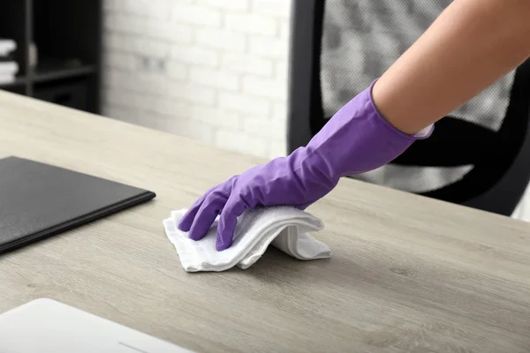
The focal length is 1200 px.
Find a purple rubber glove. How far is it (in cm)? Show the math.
Position in the image: (304, 168)
Opposite edges: (182, 230), (431, 126)
Size in the image = √((431 − 182)² + (230 − 126)²) = 270 px
Actual size ≈ 29.0 cm
Depth = focal length × actual size / size in the image = 1200 × 29.0 / 270 = 128.9 cm
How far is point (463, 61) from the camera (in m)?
1.197
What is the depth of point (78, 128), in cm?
170.9
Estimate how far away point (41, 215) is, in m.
1.323
